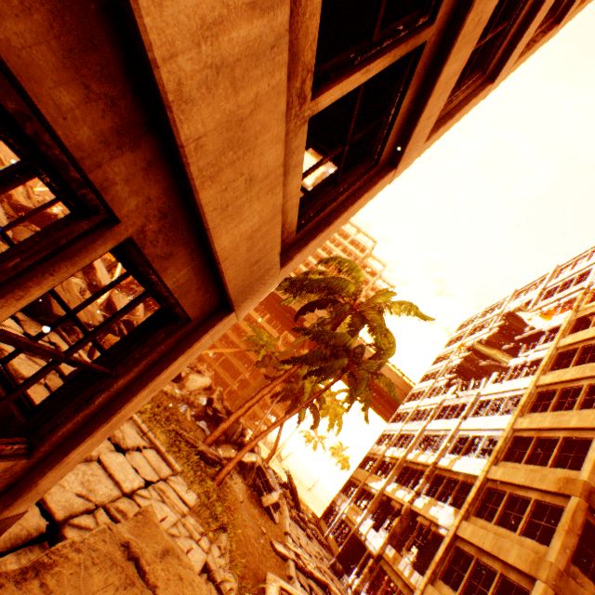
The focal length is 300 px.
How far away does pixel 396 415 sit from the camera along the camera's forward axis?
3444cm

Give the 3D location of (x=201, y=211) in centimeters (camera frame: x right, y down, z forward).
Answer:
(-55, -49, 170)

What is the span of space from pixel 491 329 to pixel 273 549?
89.0ft

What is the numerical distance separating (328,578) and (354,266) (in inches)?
642

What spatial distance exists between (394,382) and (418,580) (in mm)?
26717

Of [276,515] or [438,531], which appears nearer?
[438,531]

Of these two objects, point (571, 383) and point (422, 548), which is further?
point (422, 548)

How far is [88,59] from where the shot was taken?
0.98 m

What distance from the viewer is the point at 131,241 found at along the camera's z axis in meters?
1.64

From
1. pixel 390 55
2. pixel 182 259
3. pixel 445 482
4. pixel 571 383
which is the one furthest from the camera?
pixel 445 482

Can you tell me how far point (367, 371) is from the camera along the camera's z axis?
12.4 m

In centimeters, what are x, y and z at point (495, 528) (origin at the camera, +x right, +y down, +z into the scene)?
(809, 942, 1212)

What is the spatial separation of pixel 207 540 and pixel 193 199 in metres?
6.78

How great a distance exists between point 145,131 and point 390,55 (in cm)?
211

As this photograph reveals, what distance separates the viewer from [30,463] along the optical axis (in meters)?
2.34

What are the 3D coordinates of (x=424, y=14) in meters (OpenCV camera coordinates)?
(1.04, -2.33, 2.45)

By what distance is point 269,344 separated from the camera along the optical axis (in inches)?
1330

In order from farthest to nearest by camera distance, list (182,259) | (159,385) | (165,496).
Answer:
(165,496) → (159,385) → (182,259)

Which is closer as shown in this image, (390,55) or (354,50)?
(354,50)

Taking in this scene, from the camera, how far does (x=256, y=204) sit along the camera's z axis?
2.07 meters

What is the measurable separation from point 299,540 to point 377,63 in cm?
2141

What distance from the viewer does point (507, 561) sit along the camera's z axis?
10578 mm

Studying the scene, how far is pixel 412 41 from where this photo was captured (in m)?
2.45
